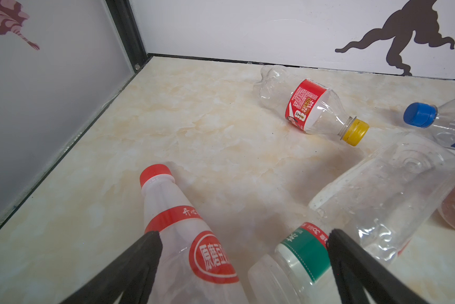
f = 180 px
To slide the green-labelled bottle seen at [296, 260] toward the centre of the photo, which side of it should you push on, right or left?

right

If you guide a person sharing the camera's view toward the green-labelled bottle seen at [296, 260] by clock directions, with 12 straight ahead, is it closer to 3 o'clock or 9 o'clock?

3 o'clock

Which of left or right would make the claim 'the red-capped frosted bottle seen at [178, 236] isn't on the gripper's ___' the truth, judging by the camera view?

right

